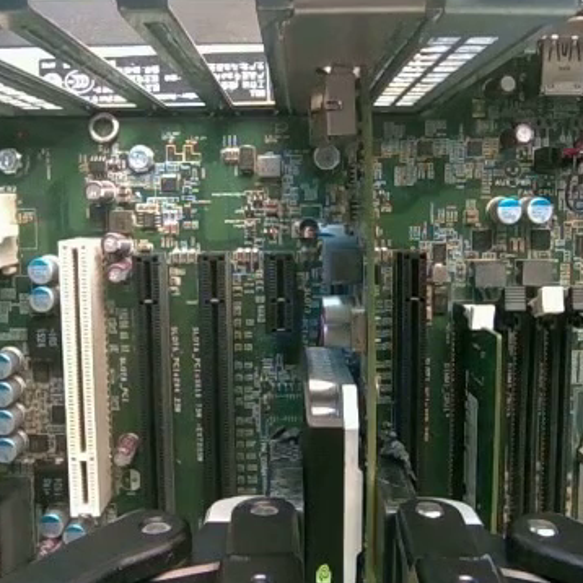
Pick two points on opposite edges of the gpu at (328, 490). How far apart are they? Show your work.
Actual size ≈ 1.2 cm
Endpoints: (303, 491), (362, 490)
Size in pixels = √((362 - 303)² + (491 - 490)²) = 59 px
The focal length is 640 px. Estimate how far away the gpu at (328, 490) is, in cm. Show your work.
Distance from the camera = focal length × actual size / size in pixels = 640 × 1.2 / 59 = 13.0 cm
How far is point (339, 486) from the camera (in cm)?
13.1
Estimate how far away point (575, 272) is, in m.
0.206
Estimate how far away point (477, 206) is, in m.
0.204
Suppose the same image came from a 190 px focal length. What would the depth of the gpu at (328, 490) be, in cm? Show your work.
Distance from the camera = focal length × actual size / size in pixels = 190 × 1.2 / 59 = 3.9 cm
